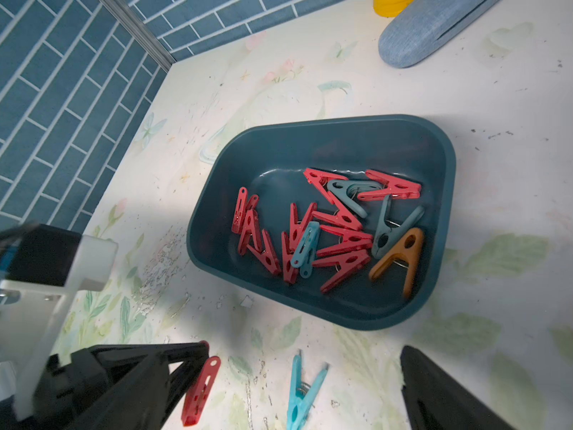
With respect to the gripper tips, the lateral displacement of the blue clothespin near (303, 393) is 2.3 cm right.
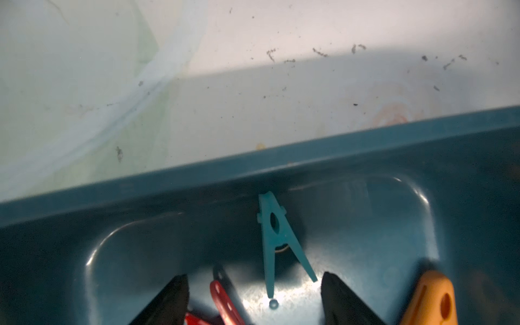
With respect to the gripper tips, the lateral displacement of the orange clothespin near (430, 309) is 10.1 cm right.
